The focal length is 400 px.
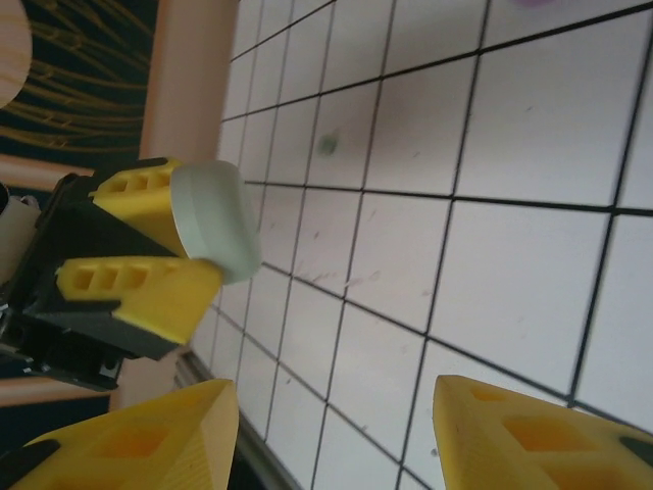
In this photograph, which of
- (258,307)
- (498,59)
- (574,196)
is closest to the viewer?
(574,196)

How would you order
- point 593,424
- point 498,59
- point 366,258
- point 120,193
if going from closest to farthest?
1. point 593,424
2. point 120,193
3. point 498,59
4. point 366,258

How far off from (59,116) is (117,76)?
113 mm

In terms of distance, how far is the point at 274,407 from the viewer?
1.501 ft

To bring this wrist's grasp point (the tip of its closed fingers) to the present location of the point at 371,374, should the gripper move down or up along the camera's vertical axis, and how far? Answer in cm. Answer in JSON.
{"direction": "down", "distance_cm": 6.9}

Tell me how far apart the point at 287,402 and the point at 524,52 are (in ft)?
1.257

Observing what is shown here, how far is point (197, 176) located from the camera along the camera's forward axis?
15.1 cm

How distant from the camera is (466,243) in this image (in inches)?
10.56

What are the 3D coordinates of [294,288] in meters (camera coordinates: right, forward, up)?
(-0.035, 0.444, -0.043)

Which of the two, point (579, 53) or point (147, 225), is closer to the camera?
point (147, 225)

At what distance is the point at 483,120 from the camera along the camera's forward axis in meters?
0.266

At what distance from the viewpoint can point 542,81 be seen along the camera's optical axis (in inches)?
9.23

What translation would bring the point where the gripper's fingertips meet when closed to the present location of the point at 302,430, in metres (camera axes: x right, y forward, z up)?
(-0.026, 0.316, -0.150)

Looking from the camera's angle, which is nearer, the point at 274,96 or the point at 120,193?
the point at 120,193

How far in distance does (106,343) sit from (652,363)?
0.253 metres

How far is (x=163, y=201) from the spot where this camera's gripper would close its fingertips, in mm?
128

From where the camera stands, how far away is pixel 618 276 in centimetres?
19.5

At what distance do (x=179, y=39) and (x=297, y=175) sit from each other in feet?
1.429

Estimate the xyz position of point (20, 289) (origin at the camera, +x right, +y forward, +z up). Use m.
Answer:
(-0.130, 0.170, -0.017)

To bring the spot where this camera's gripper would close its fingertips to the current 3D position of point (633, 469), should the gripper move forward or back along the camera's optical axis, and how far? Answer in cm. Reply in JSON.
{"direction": "back", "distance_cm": 3.8}

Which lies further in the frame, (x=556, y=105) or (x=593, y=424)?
(x=556, y=105)

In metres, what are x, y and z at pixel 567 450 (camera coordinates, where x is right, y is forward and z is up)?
(0.037, 0.061, -0.031)

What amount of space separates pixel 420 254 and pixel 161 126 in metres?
0.584

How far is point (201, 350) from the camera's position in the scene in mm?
675

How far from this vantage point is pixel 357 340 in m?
0.351

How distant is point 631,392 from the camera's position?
0.187 meters

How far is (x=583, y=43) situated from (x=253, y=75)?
1.531 feet
